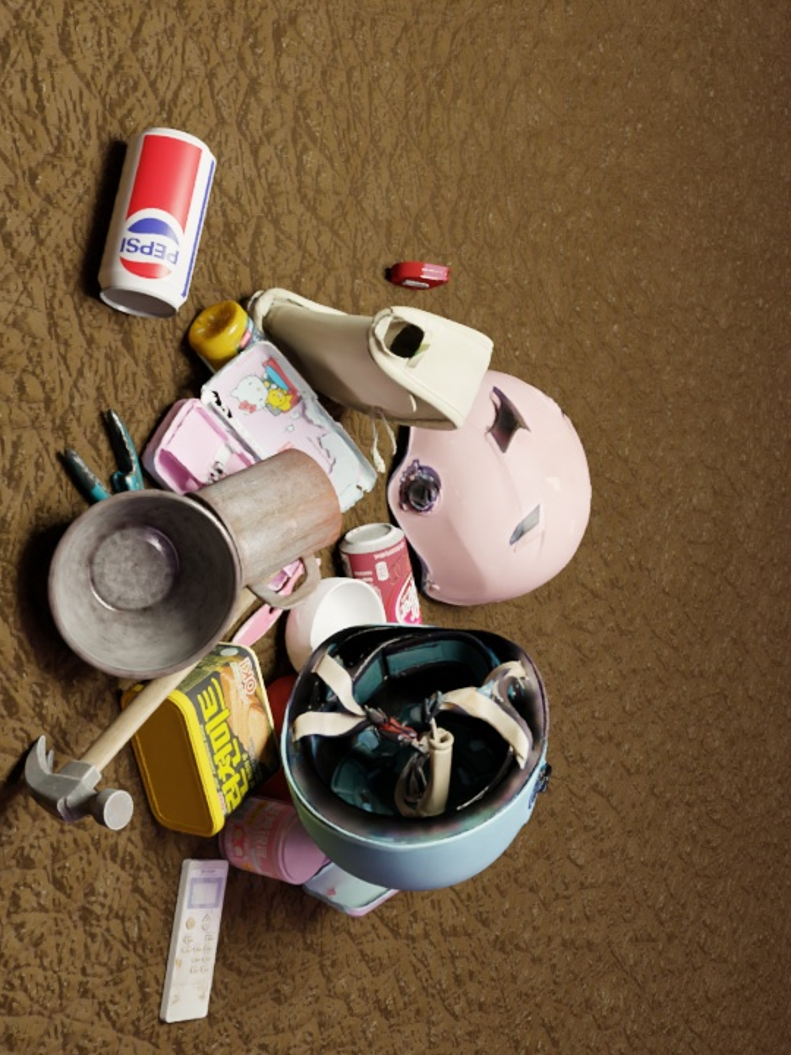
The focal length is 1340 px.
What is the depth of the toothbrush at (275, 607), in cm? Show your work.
Opposite edges: (230, 641), (321, 562)
Real size across the line of sight ≈ 10.9 cm
Apparent size = √((321 − 230)² + (641 − 562)²) = 121 px
Distance from the camera = focal length × real size ÷ apparent size = 1340 × 10.9 ÷ 121 = 120.7 cm
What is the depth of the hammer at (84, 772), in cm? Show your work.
Opposite edges: (245, 591), (108, 827)
Real size across the line of sight ≈ 21.5 cm
Apparent size = √((245 − 108)² + (827 − 591)²) = 273 px
Distance from the camera = focal length × real size ÷ apparent size = 1340 × 21.5 ÷ 273 = 105.5 cm
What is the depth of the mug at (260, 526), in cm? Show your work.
Opposite edges: (231, 475), (304, 598)
Real size across the line of sight ≈ 11.4 cm
Apparent size = √((304 − 231)² + (598 − 475)²) = 143 px
Distance from the camera = focal length × real size ÷ apparent size = 1340 × 11.4 ÷ 143 = 106.8 cm
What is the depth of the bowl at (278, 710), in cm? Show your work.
Opposite edges: (281, 675), (275, 799)
Real size across the line of sight ≈ 11.5 cm
Apparent size = √((281 − 275)² + (799 − 675)²) = 124 px
Distance from the camera = focal length × real size ÷ apparent size = 1340 × 11.5 ÷ 124 = 124.3 cm
